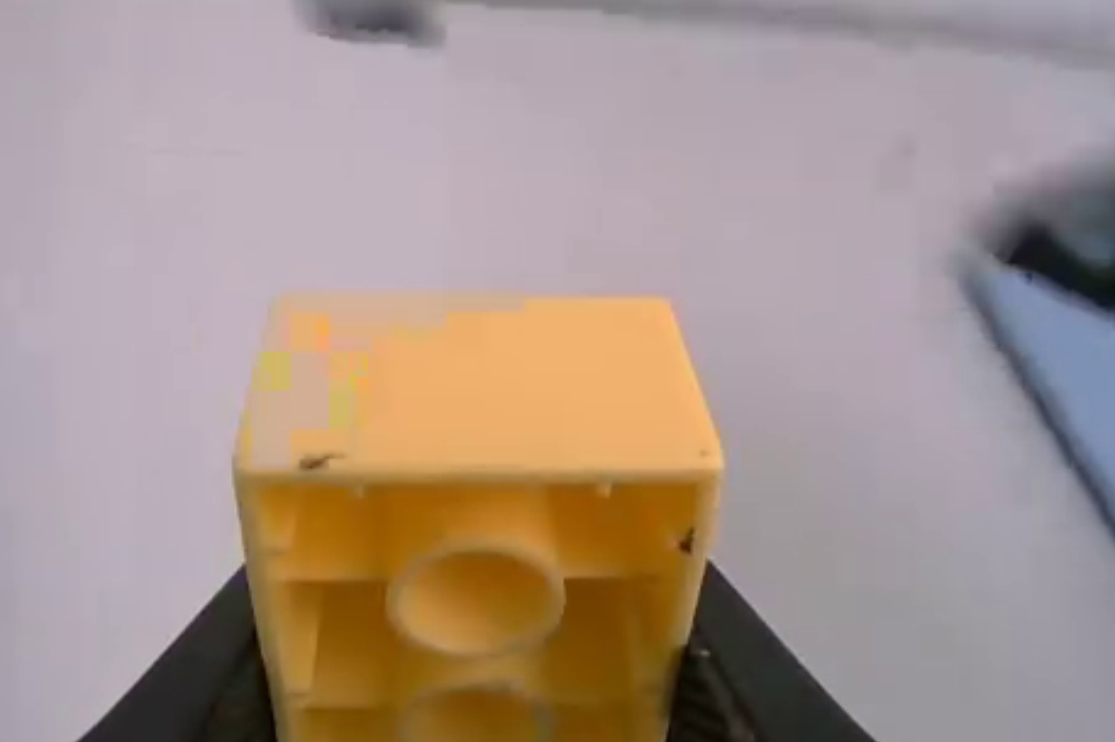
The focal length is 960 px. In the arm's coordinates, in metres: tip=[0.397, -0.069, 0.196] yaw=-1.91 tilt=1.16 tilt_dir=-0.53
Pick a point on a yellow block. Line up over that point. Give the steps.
Yellow block: at (496, 408)
Where the gripper would land: (472, 589)
Error right in the picture ≈ -0.011 m (as if seen from straight overhead; perspective puts the point's pixel right of the landing spot)
Error up in the picture ≈ 0.002 m
Picture right, in the arm's axes = (cos(yaw), sin(yaw)) = (cos(-1.91), sin(-1.91)) = (-0.333, -0.943)
Picture up, in the arm's axes = (-sin(yaw), cos(yaw)) = (0.943, -0.333)
Move = error right × picture right + error up × picture up = -0.011 × (-0.333, -0.943) + 0.002 × (0.943, -0.333) = (0.006, 0.010) m
New position = tip + move = (0.397, -0.069) + (0.006, 0.010) = (0.403, -0.059) m
Distance to move = √(0.006² + 0.010²) = 0.012 m
Lined up to begin with (within 0.02 m)? 0.012 < 0.02, so yes
